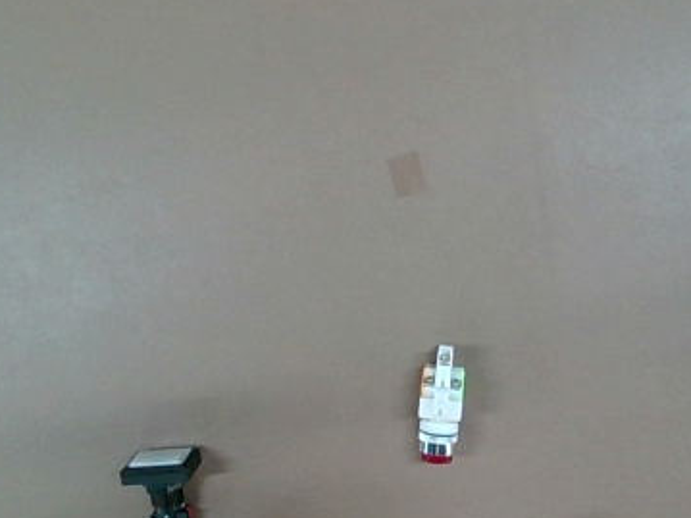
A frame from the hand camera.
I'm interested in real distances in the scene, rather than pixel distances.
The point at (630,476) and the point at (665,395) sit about 65 mm from each other.
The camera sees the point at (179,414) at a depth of 573 mm.
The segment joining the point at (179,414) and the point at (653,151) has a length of 400 mm.
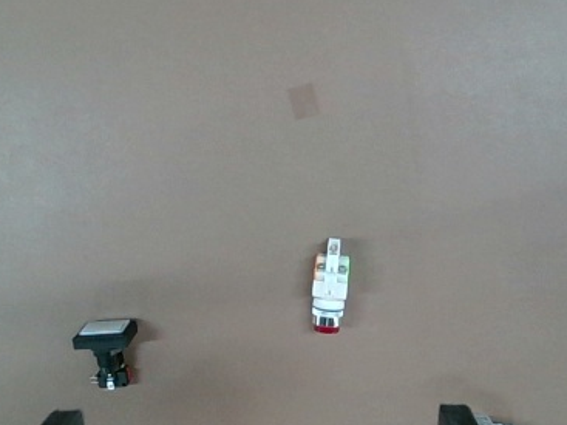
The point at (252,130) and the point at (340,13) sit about 132 mm from each other.
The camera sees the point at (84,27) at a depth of 552 mm.
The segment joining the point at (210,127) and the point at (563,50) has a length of 323 mm.
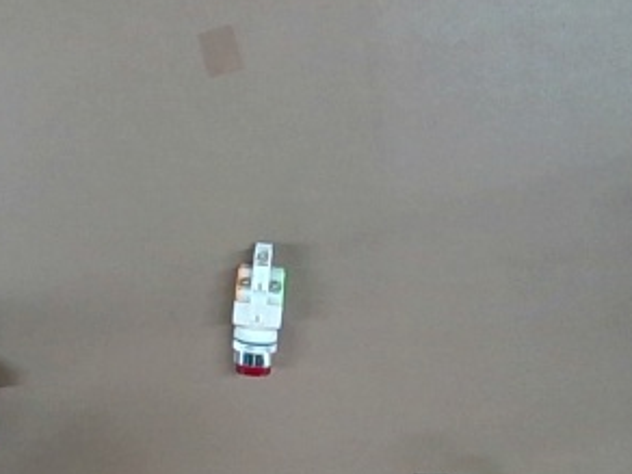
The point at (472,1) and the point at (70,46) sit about 261 mm from each other.
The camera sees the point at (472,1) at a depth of 539 mm.
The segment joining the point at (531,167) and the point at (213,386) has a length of 251 mm.
